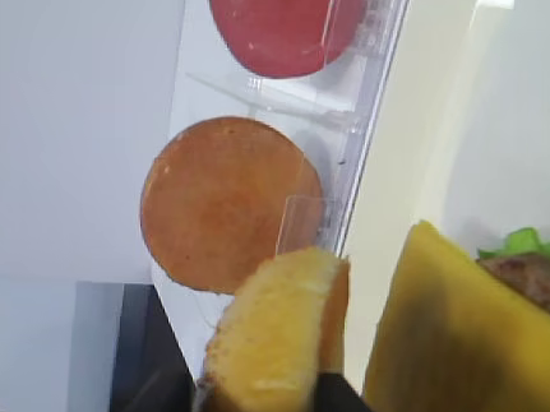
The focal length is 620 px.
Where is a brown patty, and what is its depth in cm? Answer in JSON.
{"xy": [222, 180], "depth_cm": 31.5}
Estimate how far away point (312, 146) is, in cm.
35.7
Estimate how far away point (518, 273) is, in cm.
15.1
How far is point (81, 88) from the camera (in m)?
0.706
